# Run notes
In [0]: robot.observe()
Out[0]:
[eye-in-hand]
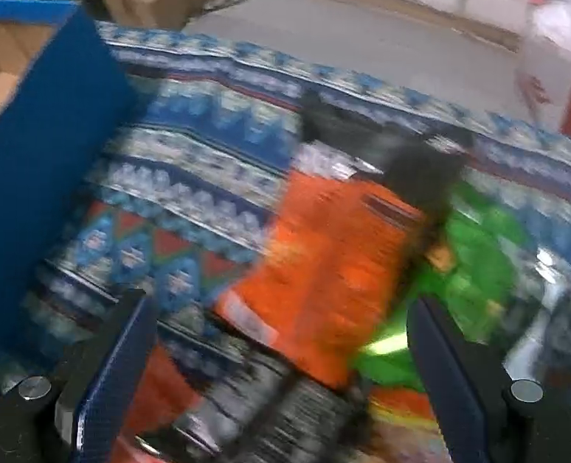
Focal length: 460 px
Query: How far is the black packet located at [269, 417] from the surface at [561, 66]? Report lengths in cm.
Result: 59.0 centimeters
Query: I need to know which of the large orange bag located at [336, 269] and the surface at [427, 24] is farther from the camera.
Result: the surface at [427, 24]
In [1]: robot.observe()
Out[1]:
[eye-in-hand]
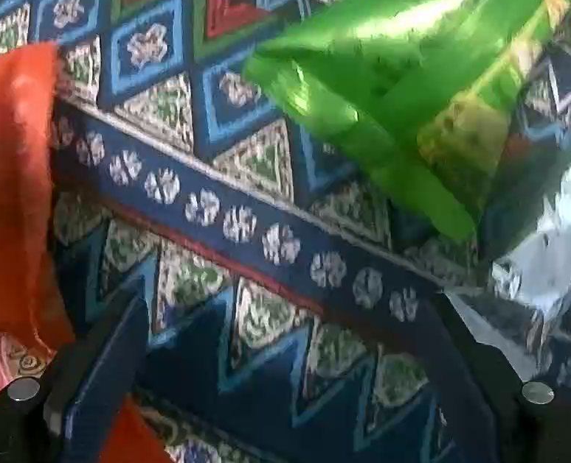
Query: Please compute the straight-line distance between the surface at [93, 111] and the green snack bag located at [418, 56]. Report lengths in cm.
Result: 10.5 centimeters
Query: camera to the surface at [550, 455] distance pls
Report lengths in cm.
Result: 5.7 centimeters
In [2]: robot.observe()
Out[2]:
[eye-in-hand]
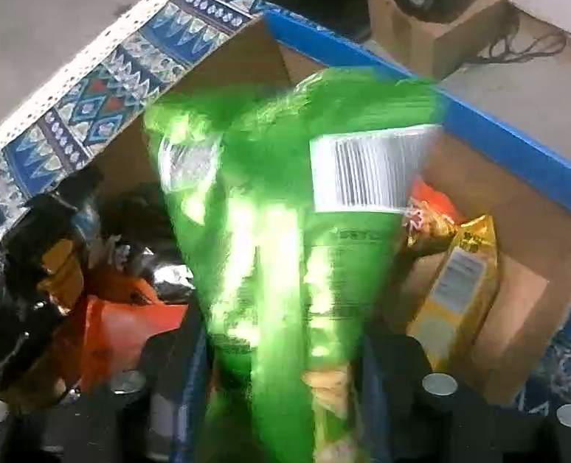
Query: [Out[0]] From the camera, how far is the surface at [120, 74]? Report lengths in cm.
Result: 33.3 centimeters
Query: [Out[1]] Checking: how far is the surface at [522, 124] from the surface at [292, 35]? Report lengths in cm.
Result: 9.2 centimeters
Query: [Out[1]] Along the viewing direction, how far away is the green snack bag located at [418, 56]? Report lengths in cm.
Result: 9.9 centimeters
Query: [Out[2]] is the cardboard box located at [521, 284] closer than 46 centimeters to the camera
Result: yes
